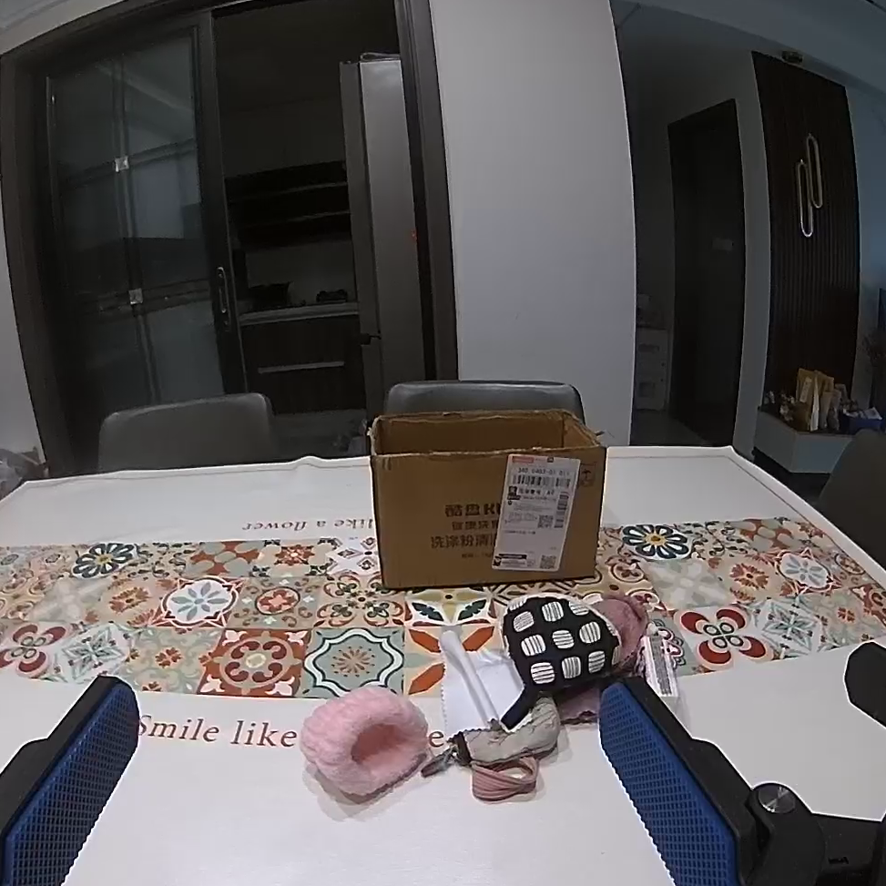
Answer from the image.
(1) is the open cardboard box at (x=487, y=509) less than 360 mm across
Reply YES or NO.
Solution: YES
(2) Answer farther or closer: relative to the camera, which way must the open cardboard box at (x=487, y=509) move to reach the fluffy pink scrunchie?
Solution: closer
(3) Quick one: in the image, is the white folded cloth at (x=478, y=687) down or up from the open cardboard box at (x=487, y=509)?
Solution: down
